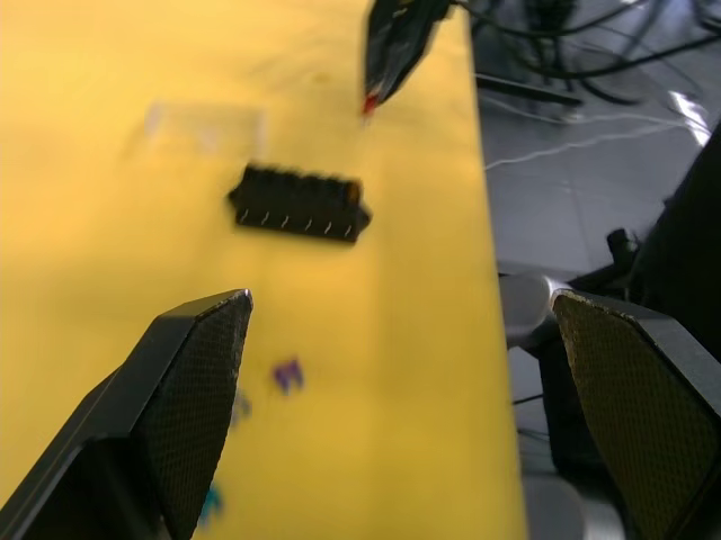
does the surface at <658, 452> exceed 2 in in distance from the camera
yes
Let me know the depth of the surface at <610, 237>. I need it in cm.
67.5 cm
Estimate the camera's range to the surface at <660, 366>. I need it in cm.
6.7 cm
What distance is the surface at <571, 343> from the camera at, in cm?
9.3 cm
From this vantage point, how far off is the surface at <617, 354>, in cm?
7.7 cm
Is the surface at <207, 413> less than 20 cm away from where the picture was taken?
yes
